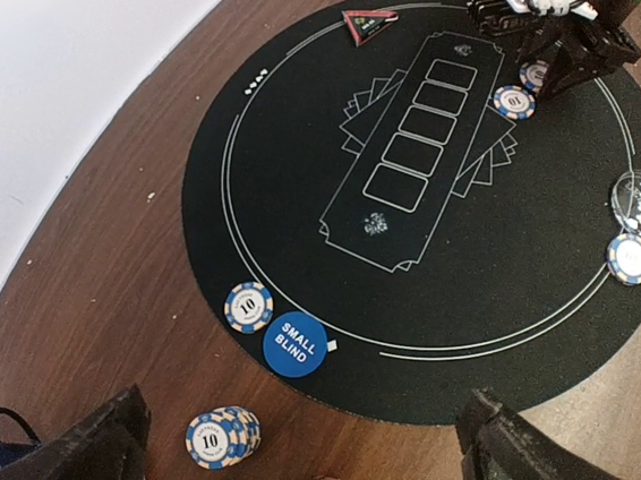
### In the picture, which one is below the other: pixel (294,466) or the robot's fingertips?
Pixel (294,466)

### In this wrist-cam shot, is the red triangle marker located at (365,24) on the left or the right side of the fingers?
Right

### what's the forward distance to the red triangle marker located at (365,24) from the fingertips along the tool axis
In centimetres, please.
39.5 cm

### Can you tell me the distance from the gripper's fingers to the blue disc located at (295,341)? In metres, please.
0.178 m

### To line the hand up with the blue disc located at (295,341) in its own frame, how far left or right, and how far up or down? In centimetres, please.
0.6 cm to the left / 10.4 cm down

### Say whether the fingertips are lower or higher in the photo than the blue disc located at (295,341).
Lower

